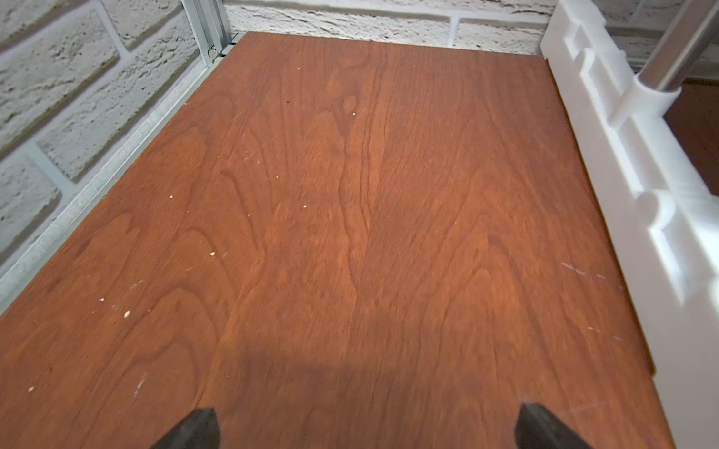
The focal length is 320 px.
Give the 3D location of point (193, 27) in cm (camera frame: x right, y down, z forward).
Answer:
(-19.0, -21.1, 38.3)

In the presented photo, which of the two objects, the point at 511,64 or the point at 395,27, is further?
the point at 395,27

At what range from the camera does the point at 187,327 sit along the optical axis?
0.176 meters

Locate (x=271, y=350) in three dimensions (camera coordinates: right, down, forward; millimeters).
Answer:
(-45, 61, 166)

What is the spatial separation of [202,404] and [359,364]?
0.249 feet

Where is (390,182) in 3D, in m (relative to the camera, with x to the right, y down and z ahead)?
(0.023, -0.028, 0.237)

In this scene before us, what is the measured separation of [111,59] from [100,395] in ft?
0.897

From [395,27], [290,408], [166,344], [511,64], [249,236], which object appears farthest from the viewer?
[395,27]

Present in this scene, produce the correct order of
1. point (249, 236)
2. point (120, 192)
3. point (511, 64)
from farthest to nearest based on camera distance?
1. point (511, 64)
2. point (120, 192)
3. point (249, 236)

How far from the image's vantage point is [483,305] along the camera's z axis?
176 millimetres

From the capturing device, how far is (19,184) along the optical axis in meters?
0.242

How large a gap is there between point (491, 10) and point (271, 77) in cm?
24.7

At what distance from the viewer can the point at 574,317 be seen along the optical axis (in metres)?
0.169

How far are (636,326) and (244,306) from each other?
0.212 metres

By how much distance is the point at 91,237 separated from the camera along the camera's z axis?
0.216 meters

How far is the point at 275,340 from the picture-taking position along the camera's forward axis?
169mm

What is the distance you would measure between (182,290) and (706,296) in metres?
0.256

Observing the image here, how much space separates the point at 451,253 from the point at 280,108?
200 millimetres

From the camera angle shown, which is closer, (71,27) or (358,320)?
(358,320)

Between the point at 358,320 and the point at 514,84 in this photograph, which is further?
the point at 514,84

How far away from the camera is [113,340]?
0.568 ft

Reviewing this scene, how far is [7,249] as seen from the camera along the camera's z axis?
23.8 centimetres

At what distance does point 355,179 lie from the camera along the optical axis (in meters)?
0.240
